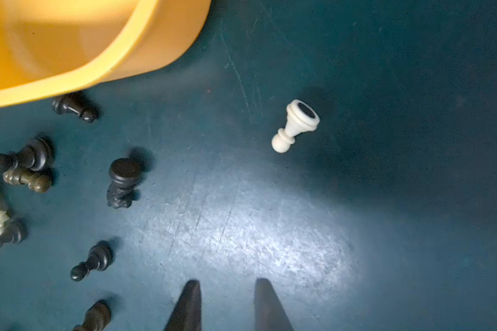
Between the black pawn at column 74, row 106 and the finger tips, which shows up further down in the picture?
The finger tips.
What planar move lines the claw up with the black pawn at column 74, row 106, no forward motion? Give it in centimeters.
Left by 8.8 cm and up by 2.4 cm.
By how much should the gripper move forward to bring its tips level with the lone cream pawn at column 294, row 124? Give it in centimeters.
~6.1 cm.
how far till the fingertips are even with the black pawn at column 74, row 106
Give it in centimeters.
~10.1 cm.
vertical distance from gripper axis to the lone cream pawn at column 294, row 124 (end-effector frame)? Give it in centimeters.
Up by 3.1 cm.
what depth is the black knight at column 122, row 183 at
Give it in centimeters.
~16.5 cm.
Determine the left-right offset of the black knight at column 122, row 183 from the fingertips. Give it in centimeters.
Left by 5.5 cm.
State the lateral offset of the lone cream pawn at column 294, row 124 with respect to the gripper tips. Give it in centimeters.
Right by 3.5 cm.
